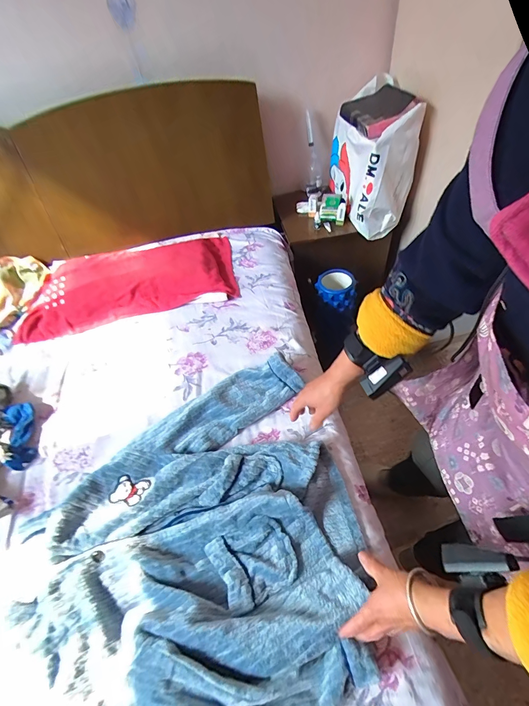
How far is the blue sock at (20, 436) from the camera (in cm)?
74.6
